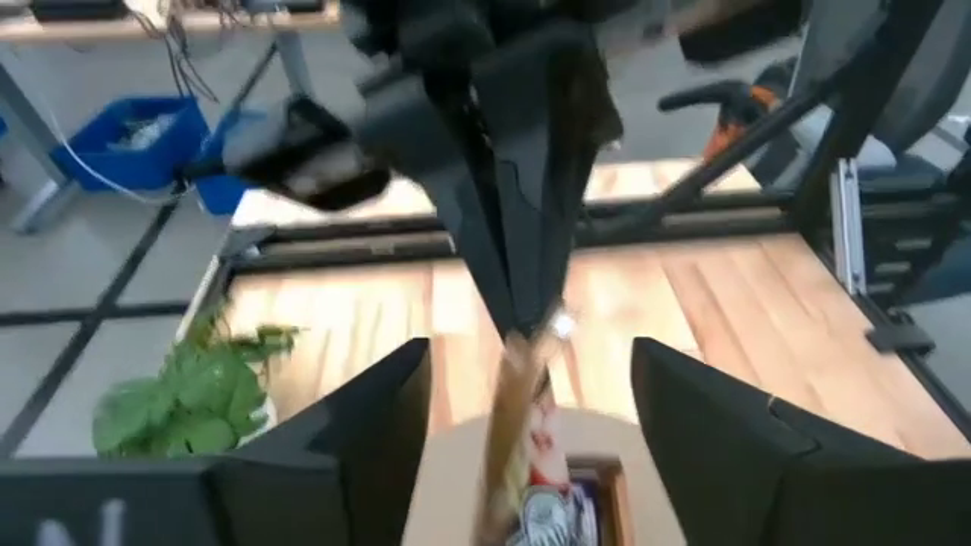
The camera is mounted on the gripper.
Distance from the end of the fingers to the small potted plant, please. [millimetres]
The fingertips are 329 millimeters from the small potted plant.
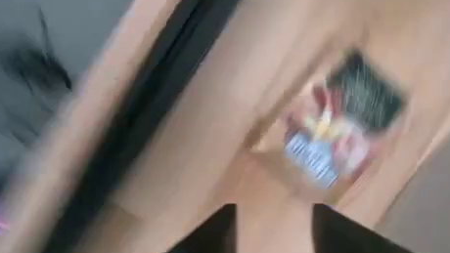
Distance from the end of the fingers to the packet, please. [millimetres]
The fingertips are 70 millimeters from the packet.
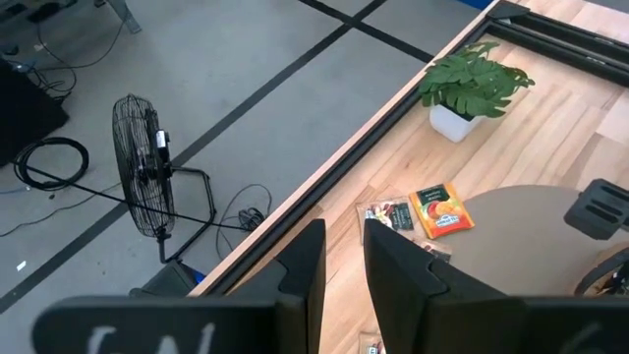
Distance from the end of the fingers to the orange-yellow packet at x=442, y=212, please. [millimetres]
The fingertips are 385 millimeters from the orange-yellow packet at x=442, y=212.
